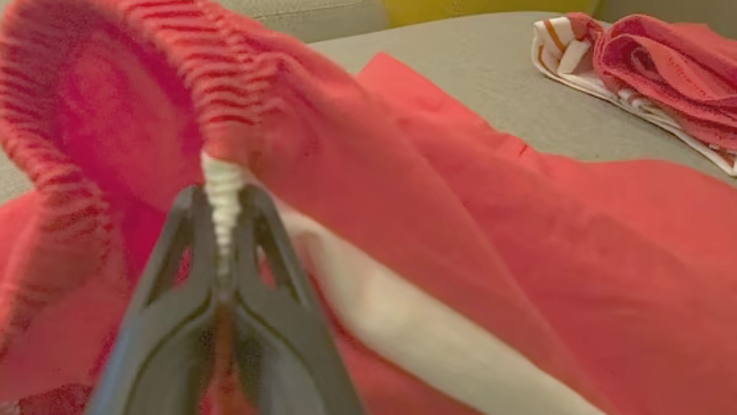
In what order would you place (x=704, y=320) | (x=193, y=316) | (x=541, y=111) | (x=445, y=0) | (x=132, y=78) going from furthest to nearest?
(x=445, y=0), (x=541, y=111), (x=704, y=320), (x=132, y=78), (x=193, y=316)

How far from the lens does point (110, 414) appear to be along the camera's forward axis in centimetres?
6.3

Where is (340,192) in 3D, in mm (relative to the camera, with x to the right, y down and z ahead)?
(-5, -3, 116)

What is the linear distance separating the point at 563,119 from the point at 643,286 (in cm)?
23.4

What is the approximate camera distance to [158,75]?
101 mm

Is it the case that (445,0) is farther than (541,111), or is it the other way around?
(445,0)

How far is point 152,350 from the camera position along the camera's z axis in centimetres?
7.0

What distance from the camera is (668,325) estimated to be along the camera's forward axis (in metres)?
0.155

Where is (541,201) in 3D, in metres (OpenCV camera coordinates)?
(0.036, -0.002, 0.151)

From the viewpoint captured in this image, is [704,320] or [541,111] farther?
[541,111]

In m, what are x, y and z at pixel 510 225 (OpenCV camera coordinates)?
(0.028, 0.003, 0.146)

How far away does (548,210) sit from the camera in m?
0.151

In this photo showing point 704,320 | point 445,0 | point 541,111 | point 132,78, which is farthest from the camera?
point 445,0

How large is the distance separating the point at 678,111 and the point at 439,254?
29.5 centimetres

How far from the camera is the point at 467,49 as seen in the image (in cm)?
45.5

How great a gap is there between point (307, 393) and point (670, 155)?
33.6 cm

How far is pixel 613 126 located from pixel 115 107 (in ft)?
1.064

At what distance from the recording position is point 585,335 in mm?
151

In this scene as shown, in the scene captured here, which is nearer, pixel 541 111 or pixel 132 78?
pixel 132 78

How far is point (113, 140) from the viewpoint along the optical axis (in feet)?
0.348

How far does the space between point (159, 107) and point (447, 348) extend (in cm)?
6.4

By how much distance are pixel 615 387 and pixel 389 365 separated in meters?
0.058

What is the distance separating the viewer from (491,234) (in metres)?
0.144
